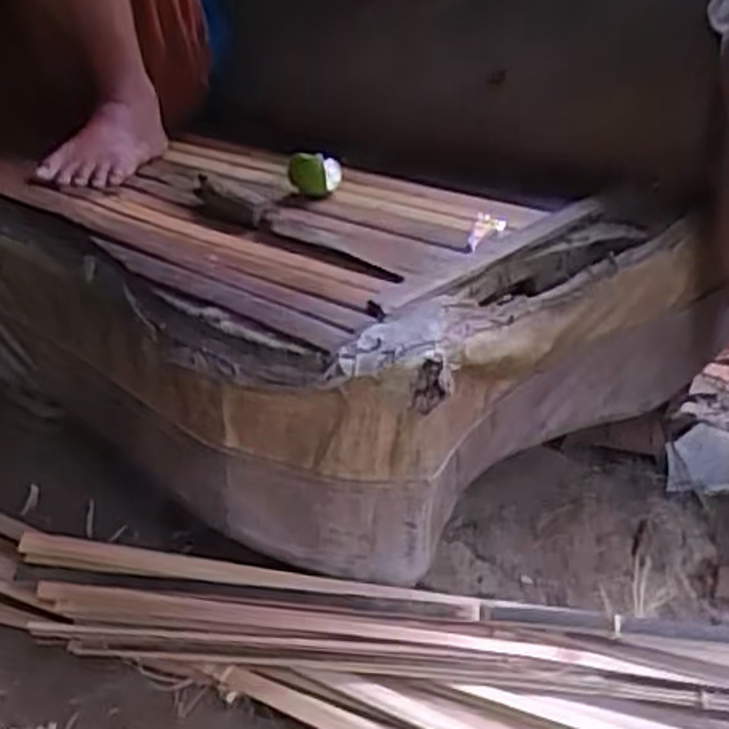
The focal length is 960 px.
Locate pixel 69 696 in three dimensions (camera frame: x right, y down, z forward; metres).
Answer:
(-0.259, 0.291, 0.811)

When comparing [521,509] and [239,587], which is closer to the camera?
[239,587]

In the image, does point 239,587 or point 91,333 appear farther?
point 91,333

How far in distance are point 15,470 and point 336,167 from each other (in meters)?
0.62

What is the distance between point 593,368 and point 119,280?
1.676 ft

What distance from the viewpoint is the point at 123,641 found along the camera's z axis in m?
0.81

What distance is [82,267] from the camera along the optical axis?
960mm

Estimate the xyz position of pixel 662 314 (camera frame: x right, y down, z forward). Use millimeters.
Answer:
(335, -55, 1109)

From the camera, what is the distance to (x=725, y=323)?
3.873 ft

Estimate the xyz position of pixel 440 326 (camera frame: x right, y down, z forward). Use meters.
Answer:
(0.062, -0.030, 0.795)

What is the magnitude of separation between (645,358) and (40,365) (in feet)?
2.28

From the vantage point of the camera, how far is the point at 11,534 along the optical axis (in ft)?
3.15

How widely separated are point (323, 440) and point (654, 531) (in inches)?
18.88

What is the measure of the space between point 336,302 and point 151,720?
1.300ft

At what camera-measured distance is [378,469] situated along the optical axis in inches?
30.99

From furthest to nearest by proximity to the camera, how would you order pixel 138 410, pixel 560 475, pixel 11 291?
pixel 560 475 → pixel 11 291 → pixel 138 410

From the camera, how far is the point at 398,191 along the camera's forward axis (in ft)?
3.60

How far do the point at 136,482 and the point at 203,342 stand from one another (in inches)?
12.11

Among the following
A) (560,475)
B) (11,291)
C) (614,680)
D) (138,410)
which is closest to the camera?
(614,680)

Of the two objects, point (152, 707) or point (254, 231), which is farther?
point (254, 231)

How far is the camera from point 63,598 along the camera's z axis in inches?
33.06

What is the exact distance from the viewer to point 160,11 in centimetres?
118.3

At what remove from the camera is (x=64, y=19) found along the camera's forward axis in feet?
3.67
